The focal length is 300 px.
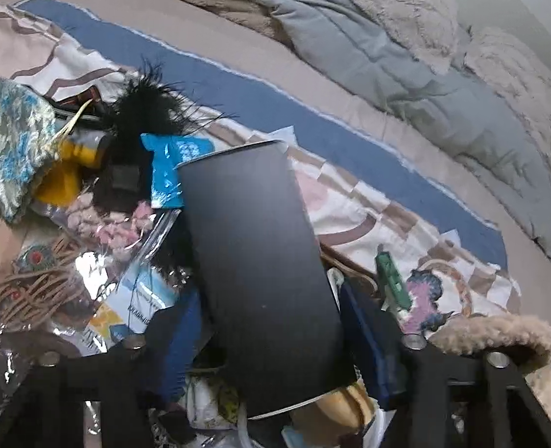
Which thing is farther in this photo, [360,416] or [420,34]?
[420,34]

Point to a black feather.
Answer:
(144,105)

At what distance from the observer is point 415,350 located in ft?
0.237

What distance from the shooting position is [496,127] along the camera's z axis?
1.307 feet

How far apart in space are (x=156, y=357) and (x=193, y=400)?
0.074m

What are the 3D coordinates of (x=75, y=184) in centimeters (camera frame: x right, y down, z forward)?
(-12.0, -2.1, 15.3)

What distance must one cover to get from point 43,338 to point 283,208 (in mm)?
143

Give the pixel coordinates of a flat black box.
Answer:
[257,261]

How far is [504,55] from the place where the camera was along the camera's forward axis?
1.172 ft

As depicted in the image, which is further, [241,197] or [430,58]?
[430,58]

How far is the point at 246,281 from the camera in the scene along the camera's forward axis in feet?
0.338

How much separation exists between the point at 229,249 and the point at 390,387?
6.8cm

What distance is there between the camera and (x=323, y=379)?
9.9 cm

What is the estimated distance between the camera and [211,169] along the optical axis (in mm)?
109

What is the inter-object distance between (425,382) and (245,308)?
6.3cm

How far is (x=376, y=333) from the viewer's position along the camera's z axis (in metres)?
0.083

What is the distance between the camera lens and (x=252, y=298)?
102 millimetres

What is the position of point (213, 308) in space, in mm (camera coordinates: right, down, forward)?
(-21, 29, 101)

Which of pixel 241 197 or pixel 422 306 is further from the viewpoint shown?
pixel 422 306

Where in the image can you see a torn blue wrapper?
[169, 168]
